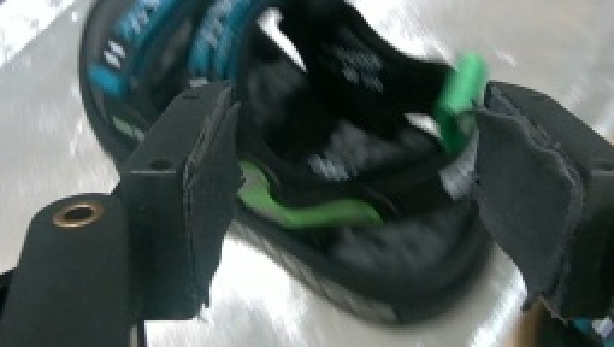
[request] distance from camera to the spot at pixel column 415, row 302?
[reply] 17.3 cm
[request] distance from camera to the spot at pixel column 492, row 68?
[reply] 22.6 cm
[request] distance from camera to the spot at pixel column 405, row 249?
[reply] 17.3 cm
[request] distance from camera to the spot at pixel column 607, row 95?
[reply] 21.1 cm
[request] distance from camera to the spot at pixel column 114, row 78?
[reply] 18.9 cm
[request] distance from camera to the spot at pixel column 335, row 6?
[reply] 17.0 cm
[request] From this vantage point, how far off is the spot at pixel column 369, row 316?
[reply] 18.6 cm
